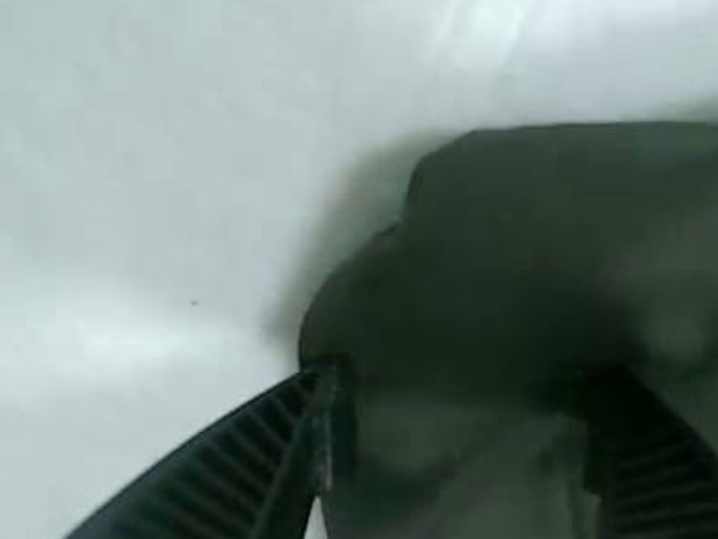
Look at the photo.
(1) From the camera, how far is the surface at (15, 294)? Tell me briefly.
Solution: Its depth is about 126 mm.
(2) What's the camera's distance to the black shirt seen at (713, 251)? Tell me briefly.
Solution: Depth: 117 mm.
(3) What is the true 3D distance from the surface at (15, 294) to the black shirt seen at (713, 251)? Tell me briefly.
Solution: Approximately 102 mm.
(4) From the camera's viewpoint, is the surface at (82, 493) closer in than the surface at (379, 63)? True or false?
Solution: False
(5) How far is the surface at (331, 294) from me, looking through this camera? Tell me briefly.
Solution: Depth: 126 mm.
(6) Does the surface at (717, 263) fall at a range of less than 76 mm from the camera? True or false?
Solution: False
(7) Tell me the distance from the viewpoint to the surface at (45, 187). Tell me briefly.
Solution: Looks like 121 mm.
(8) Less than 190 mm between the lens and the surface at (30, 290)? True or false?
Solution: True
